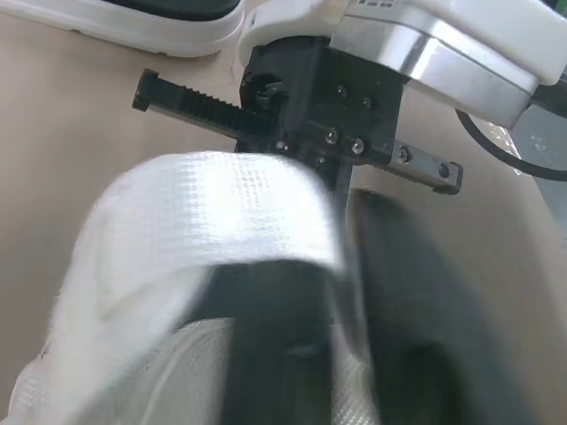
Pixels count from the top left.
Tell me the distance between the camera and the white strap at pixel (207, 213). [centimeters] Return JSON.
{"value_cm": 7.0}
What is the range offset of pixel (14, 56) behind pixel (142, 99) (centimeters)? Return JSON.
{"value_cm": 7.6}
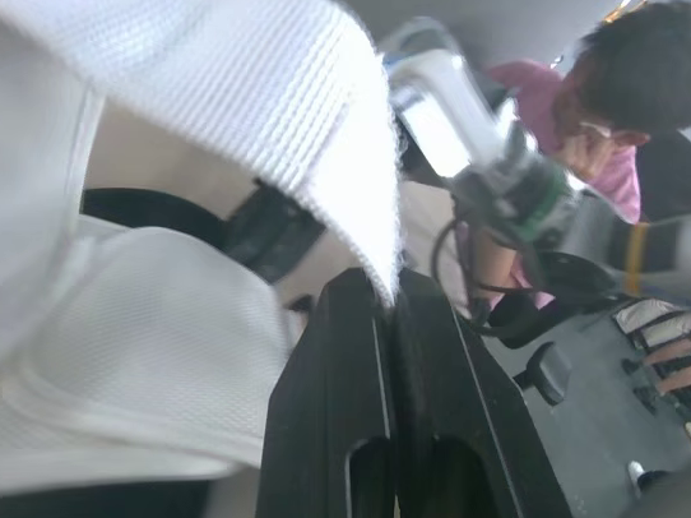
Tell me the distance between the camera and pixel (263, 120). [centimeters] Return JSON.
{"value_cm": 6.6}
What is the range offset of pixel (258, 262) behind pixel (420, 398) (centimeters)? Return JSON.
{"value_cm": 15.0}
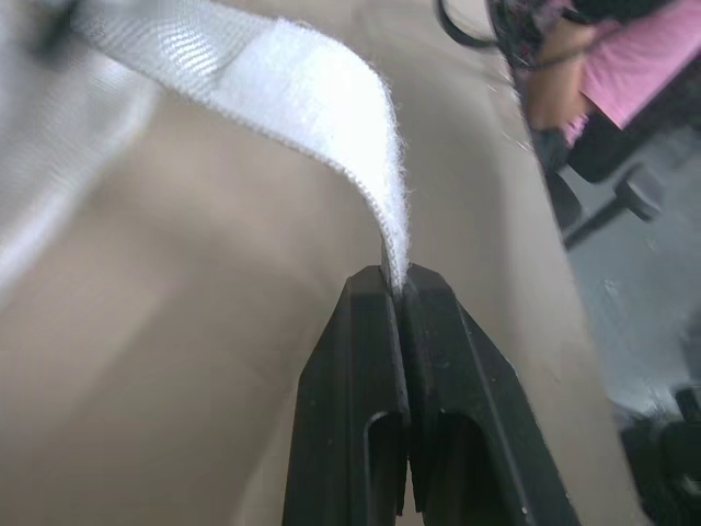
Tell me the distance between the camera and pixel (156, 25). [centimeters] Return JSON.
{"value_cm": 6.8}
